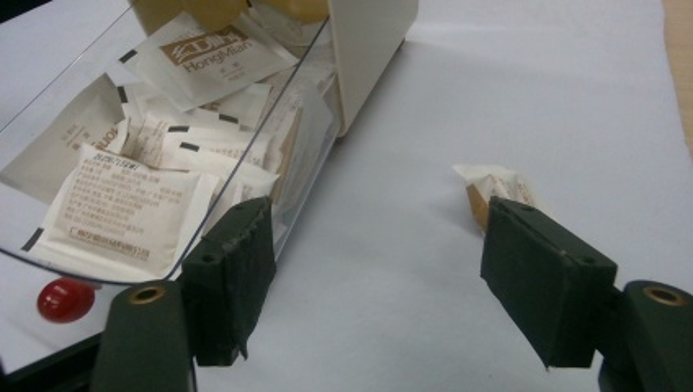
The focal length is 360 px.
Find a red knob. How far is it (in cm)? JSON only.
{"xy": [66, 299], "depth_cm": 13.1}
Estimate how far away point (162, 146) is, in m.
0.160
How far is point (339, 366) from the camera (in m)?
0.139
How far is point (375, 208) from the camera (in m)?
0.187
